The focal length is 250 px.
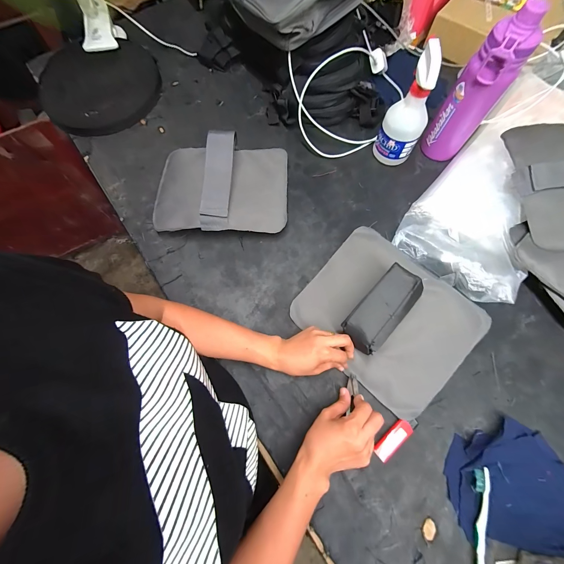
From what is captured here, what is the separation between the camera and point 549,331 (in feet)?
1.419

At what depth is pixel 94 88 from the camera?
2.053 ft

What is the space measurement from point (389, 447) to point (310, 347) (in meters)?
0.194

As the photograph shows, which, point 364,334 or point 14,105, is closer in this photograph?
point 364,334

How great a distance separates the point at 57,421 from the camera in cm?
15.7

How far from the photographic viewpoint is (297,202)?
0.531 metres

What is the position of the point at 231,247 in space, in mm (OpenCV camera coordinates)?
(-101, -69, 503)

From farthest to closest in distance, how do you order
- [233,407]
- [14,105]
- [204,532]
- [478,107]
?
[14,105]
[478,107]
[233,407]
[204,532]

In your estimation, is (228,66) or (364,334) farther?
(228,66)

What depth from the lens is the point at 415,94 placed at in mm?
436

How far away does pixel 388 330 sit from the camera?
1.236 ft

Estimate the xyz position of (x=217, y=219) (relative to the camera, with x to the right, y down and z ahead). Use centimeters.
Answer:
(-12.1, -11.8, 47.2)

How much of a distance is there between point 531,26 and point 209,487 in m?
0.683

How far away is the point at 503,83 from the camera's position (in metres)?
0.404

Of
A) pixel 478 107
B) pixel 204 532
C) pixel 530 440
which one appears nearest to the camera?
pixel 204 532

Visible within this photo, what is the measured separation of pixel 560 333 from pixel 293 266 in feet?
1.555

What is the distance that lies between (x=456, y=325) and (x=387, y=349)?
0.385 feet

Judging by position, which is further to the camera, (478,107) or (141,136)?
(141,136)

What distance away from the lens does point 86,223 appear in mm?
1254

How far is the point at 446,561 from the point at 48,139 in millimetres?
1453

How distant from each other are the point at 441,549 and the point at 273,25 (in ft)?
2.893

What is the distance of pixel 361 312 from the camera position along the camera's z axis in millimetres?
386

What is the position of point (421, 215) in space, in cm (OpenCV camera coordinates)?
(27.3, -13.0, 49.1)
